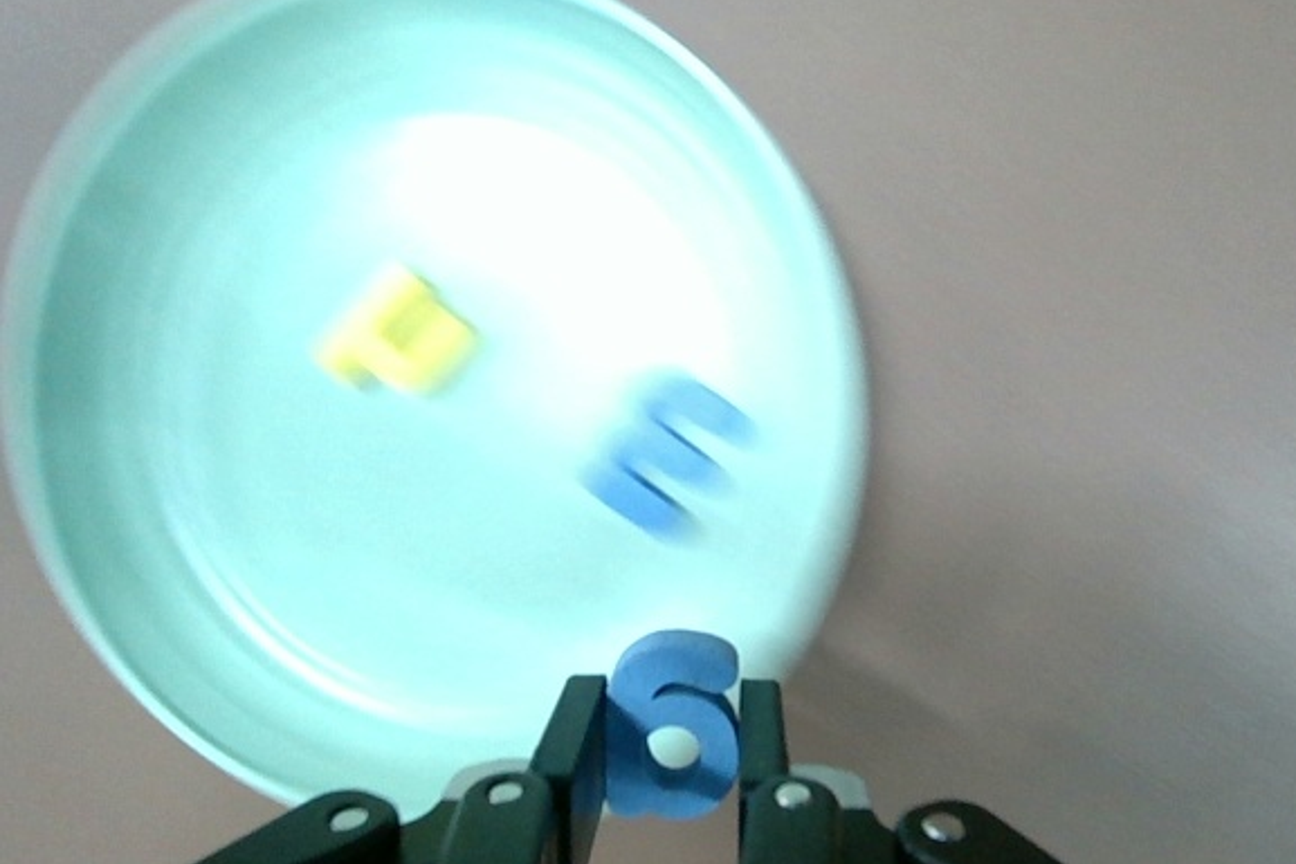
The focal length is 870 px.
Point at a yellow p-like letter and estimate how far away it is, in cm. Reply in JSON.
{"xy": [398, 331], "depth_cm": 21.4}
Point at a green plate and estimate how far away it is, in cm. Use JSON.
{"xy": [227, 620], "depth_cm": 22.0}
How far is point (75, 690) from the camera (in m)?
0.240
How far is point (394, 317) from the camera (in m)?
0.213
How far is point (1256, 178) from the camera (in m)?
0.198
